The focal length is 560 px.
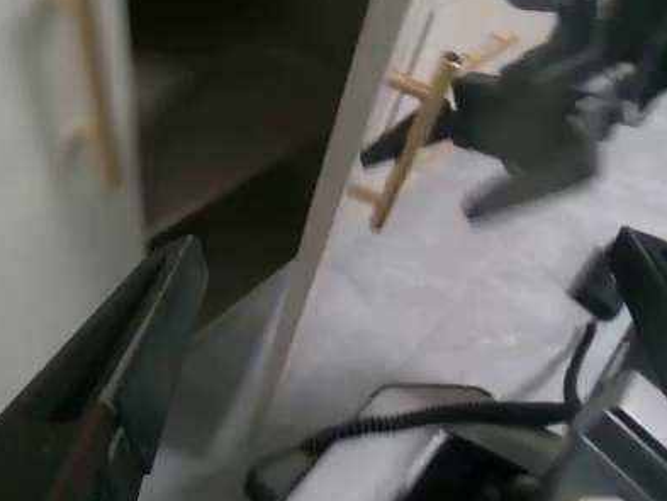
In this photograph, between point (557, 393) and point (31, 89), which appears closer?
point (31, 89)

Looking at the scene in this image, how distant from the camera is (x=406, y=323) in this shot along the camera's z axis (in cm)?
101.0

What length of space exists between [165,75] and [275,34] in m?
0.146

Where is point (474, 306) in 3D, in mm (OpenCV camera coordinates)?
(273, 109, 1061)

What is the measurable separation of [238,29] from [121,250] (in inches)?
12.72

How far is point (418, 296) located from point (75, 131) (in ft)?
2.596

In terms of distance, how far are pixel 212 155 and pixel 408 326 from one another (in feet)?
1.905

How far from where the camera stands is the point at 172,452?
798 mm

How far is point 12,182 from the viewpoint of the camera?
32.4cm

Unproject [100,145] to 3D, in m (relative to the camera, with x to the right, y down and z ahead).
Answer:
(-0.133, -0.060, 0.327)

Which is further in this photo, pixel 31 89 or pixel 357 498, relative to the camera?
pixel 357 498

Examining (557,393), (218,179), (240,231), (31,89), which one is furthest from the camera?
(557,393)

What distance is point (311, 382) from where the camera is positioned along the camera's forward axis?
90.7 cm

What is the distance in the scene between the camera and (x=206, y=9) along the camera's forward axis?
0.656 metres

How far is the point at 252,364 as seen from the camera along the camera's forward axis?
0.904 metres

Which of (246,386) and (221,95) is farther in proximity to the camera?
(246,386)

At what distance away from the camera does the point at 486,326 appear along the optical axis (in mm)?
1044

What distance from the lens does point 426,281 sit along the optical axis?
3.492ft

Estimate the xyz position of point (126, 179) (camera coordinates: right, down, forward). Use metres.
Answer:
(-0.144, -0.049, 0.398)

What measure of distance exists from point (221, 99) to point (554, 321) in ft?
2.685

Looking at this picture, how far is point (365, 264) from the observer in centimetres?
105.4

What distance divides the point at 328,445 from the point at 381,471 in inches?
2.59

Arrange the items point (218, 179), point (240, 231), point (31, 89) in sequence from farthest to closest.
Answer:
point (240, 231)
point (218, 179)
point (31, 89)
